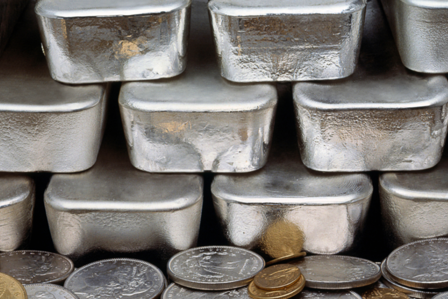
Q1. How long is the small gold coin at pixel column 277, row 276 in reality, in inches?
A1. Estimated 0.7 in.

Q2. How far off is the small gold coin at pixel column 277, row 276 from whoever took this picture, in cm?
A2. Estimated at 34.0 cm.

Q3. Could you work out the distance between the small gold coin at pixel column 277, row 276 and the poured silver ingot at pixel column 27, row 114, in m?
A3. approx 0.117 m

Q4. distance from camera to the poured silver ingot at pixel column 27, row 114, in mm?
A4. The depth is 342 mm.

